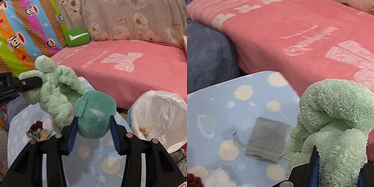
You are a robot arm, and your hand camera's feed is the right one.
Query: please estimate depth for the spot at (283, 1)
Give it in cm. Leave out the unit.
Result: 86.5
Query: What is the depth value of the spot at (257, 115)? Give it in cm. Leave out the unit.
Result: 42.4
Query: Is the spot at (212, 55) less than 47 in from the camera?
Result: yes
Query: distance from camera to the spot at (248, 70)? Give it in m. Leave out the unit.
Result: 0.739
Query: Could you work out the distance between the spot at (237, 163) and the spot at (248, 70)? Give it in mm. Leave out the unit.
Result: 462
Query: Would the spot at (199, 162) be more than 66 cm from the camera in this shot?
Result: no
